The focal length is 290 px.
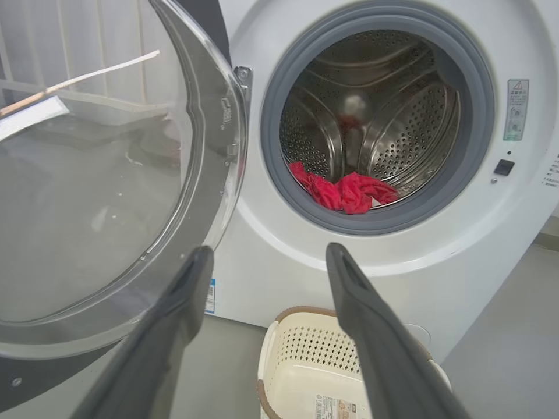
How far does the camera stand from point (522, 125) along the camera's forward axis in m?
0.386

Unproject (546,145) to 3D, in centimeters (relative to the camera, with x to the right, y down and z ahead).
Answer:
(36.5, -8.8, 37.9)

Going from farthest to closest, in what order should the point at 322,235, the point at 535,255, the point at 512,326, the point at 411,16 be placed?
the point at 535,255, the point at 512,326, the point at 322,235, the point at 411,16

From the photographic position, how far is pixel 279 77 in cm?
40.4

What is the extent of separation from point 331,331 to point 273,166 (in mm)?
354

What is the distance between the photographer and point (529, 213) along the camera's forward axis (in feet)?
1.368

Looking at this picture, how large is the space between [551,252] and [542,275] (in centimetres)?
16.8

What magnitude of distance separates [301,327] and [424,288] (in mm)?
244

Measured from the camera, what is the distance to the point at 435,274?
1.627ft

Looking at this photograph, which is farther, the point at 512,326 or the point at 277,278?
the point at 512,326

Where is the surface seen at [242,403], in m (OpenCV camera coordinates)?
(-0.066, 0.350, 0.489)

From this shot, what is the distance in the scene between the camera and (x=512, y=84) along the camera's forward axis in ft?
1.204

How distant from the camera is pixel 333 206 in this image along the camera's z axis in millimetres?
533

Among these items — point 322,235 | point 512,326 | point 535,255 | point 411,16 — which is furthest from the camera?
point 535,255

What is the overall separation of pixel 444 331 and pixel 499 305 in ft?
1.682

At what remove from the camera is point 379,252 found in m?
0.527

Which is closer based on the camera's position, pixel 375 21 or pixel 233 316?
pixel 375 21

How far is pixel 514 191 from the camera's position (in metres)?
0.416

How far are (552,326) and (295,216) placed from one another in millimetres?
976

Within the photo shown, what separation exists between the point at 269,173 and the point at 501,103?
0.341 metres

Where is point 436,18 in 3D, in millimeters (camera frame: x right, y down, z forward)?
(195, -238, 355)

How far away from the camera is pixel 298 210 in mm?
519

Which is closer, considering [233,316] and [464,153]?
[464,153]
